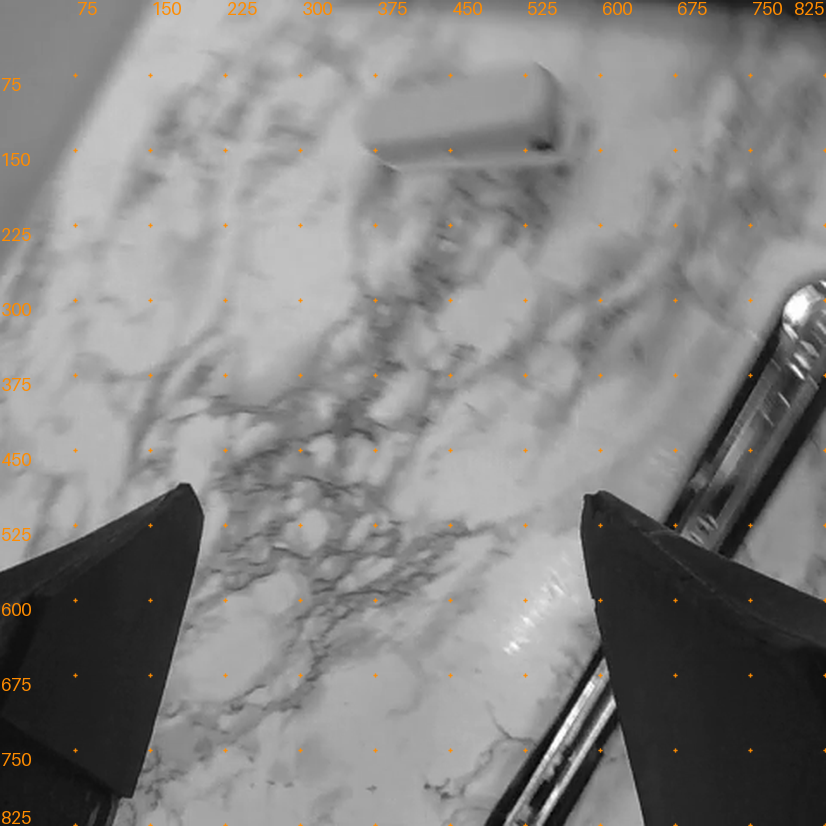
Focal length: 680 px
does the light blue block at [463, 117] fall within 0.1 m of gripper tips nope
